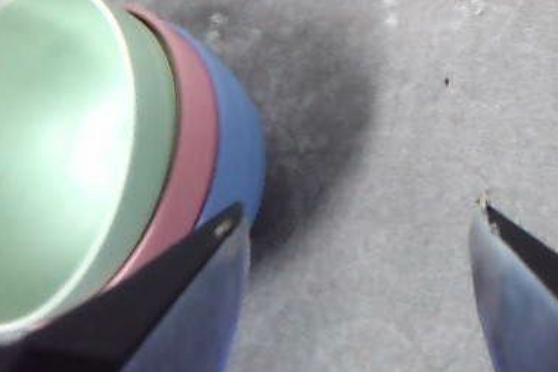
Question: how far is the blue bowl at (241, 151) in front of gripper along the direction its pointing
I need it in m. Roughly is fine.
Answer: 0.14m

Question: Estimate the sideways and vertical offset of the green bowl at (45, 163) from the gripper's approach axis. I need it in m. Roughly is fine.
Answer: 0.16m to the left; 0.08m down

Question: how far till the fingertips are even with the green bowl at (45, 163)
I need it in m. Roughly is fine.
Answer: 0.18m

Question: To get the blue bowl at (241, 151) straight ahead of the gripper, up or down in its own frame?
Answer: down

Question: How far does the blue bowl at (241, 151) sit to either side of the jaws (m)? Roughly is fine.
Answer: 0.05m to the left

